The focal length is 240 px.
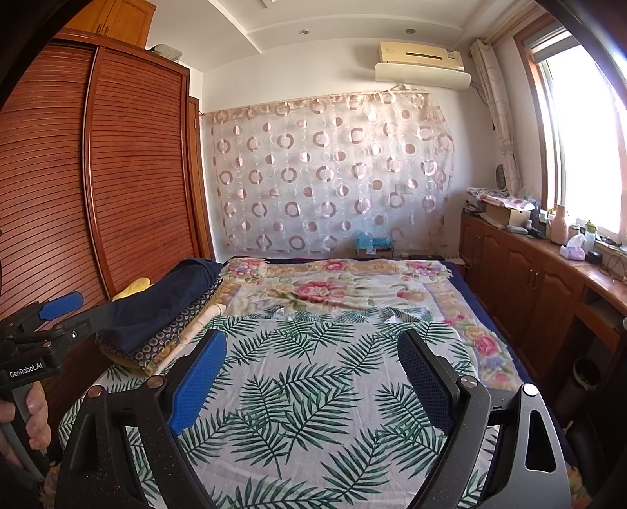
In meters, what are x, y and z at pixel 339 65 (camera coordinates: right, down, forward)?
(0.248, -1.830, 1.619)

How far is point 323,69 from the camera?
1.654 metres

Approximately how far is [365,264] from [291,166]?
114.6 centimetres

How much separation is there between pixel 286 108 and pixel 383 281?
172.3 centimetres

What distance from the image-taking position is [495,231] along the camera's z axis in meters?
1.357

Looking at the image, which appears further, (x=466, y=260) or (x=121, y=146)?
(x=466, y=260)

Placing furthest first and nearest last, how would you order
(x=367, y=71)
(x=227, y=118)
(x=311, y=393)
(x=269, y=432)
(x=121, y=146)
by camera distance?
(x=227, y=118) → (x=367, y=71) → (x=121, y=146) → (x=311, y=393) → (x=269, y=432)

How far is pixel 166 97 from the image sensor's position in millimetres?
919

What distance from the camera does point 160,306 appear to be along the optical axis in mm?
398

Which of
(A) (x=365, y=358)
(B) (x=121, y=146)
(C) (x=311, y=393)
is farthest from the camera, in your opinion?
(B) (x=121, y=146)

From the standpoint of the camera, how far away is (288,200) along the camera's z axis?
6.958 feet

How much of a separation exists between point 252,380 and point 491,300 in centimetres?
177.7

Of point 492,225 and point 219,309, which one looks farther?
point 492,225

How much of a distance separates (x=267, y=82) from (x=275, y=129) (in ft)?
1.771

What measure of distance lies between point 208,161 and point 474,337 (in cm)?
250.3

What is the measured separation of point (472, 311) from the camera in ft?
2.917

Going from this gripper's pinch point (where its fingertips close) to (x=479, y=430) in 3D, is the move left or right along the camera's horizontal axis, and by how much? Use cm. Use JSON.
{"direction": "right", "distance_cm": 4.7}

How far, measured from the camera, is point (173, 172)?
1121 mm

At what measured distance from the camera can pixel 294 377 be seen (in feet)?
1.111

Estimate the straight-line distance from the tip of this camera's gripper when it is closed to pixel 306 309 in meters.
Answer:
0.913

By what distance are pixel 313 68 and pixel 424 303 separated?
2158 mm

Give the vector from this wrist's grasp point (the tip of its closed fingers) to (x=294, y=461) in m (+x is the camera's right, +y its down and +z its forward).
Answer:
(-0.021, 0.177, 0.074)

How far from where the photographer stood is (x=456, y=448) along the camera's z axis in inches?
1.65

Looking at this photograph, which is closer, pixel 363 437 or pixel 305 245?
pixel 363 437

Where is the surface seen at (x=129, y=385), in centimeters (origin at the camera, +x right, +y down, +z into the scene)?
(-31.6, 20.4, 29.1)

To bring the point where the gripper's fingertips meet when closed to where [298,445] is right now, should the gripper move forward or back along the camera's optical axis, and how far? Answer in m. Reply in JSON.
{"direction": "forward", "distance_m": 0.096}

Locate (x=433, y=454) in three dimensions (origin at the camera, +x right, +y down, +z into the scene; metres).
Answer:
(0.135, 0.208, 0.184)
